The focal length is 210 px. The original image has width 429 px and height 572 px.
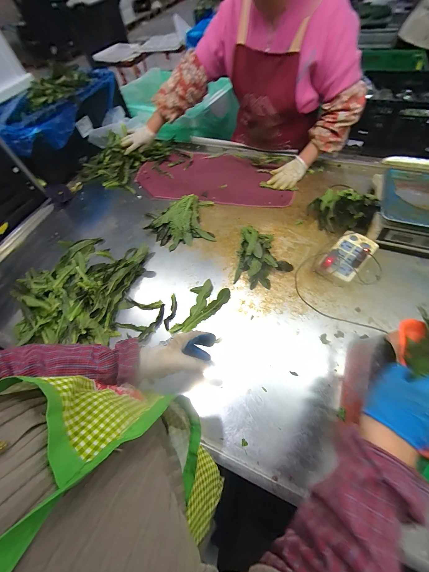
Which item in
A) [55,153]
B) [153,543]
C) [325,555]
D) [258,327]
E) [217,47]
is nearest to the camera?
[153,543]

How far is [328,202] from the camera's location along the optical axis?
2.573 ft

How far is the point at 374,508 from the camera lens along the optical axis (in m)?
0.25

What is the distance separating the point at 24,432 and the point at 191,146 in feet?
3.79

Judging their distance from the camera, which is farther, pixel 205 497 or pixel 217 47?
pixel 217 47

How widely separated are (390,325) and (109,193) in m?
1.07

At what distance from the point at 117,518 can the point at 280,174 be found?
3.295 feet

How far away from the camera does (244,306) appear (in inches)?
23.97

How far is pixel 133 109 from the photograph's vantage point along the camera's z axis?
100.2cm

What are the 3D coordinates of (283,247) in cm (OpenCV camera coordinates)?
(22.7, -12.6, 70.9)

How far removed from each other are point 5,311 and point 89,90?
33.95 inches

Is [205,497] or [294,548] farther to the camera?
[205,497]

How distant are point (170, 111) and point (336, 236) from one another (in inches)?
30.38

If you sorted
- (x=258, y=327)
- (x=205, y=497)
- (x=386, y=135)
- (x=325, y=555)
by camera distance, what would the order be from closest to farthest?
(x=325, y=555), (x=205, y=497), (x=258, y=327), (x=386, y=135)

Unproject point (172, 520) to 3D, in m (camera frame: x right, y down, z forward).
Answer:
(-0.038, 0.213, 0.195)

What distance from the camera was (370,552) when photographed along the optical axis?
22.3 centimetres

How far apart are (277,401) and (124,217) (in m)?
0.81

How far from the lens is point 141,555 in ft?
0.51

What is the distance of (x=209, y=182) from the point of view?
3.021ft

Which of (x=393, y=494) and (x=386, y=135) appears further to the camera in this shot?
(x=386, y=135)

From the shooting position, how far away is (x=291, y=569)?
0.24 meters

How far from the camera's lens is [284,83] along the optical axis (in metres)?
0.77

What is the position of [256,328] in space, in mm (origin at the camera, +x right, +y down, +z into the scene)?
(114, 114, 585)
